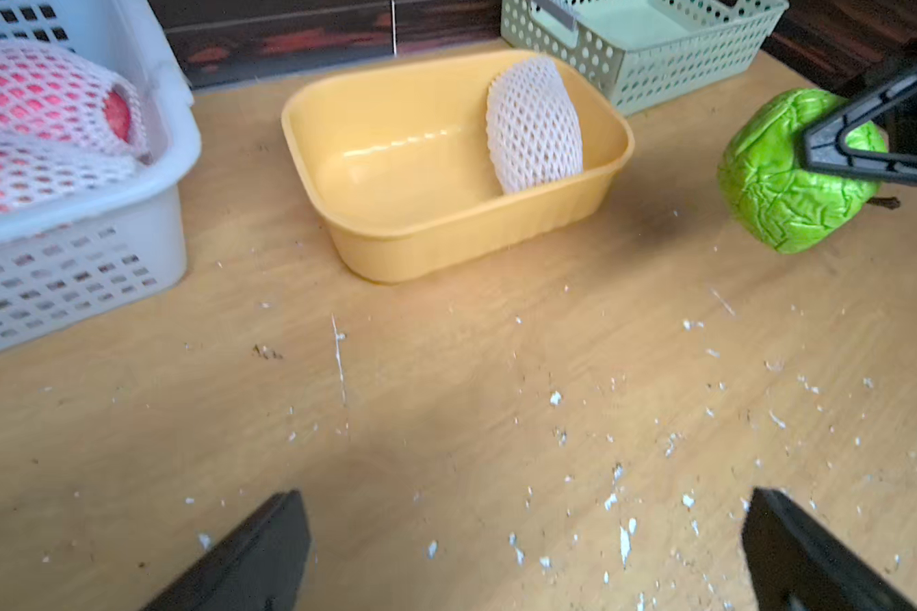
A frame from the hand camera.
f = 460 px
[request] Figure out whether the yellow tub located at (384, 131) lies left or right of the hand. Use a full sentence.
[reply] To reach the yellow tub, the hand has to go left.
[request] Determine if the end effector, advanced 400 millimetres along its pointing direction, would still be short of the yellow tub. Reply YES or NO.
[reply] NO
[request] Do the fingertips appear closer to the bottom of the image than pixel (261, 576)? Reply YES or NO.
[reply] NO.
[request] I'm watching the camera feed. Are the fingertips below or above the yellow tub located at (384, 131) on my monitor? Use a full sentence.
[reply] In the picture, the fingertips are below the yellow tub located at (384, 131).
